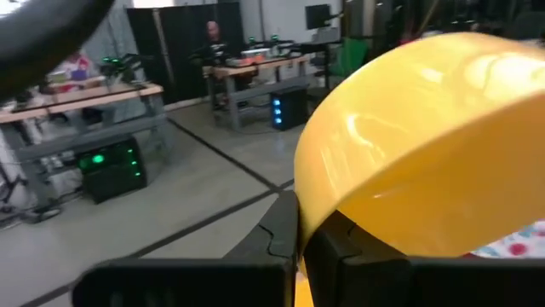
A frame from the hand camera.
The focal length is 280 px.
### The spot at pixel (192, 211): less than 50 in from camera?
no

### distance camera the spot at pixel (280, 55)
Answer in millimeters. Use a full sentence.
Looking through the camera, the spot at pixel (280, 55) is about 3751 mm away.

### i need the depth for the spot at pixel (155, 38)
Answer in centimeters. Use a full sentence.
The spot at pixel (155, 38) lies at roughly 443.1 cm from the camera.

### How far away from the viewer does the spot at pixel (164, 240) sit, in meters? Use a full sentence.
The z-distance from the camera to the spot at pixel (164, 240) is 1.878 m.

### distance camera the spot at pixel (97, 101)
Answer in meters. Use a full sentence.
The camera is separated from the spot at pixel (97, 101) by 2.292 m.

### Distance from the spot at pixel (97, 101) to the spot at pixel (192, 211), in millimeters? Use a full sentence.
The 3D distance between the spot at pixel (192, 211) and the spot at pixel (97, 101) comes to 1236 mm.

